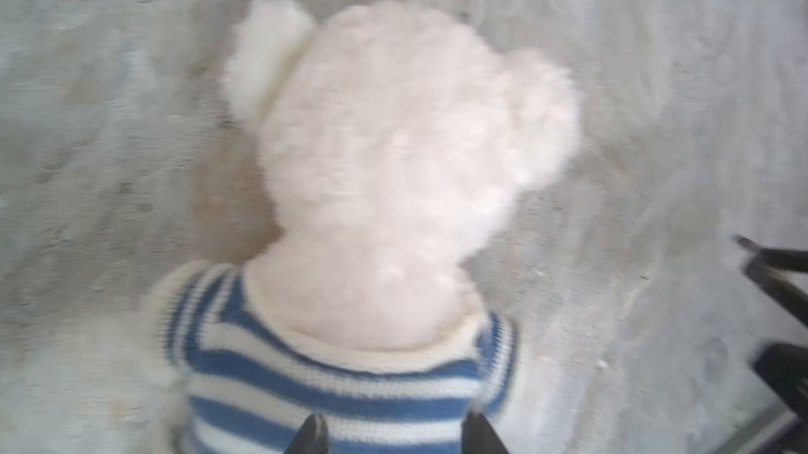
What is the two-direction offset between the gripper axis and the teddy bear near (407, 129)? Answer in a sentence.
To point right at the teddy bear near (407, 129), I need to shift 7 mm to the right and 46 mm up.
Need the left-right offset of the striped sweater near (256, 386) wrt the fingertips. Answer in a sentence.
The lateral move that lines the hand up with the striped sweater near (256, 386) is 46 mm to the left.
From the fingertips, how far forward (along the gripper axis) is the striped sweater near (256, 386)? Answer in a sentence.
In the gripper's forward direction, the gap from the tips to the striped sweater near (256, 386) measures 35 mm.
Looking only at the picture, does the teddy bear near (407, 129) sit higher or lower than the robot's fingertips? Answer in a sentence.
The teddy bear near (407, 129) is higher in the picture.
